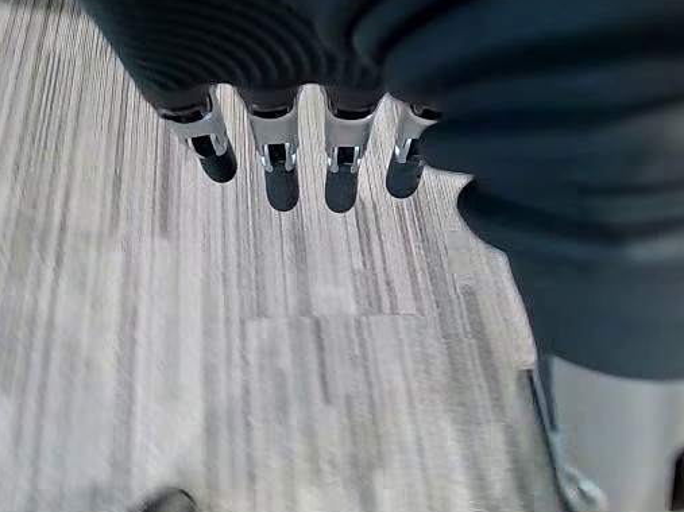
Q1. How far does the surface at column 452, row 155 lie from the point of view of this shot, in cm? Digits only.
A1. 7.1

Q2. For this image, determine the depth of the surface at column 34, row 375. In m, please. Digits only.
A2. 0.485

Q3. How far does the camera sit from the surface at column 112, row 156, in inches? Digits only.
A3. 22.9

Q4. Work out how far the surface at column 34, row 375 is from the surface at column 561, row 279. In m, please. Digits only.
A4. 0.592

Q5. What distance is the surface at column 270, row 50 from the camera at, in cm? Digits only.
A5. 7.2

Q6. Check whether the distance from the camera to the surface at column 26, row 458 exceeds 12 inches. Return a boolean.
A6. true

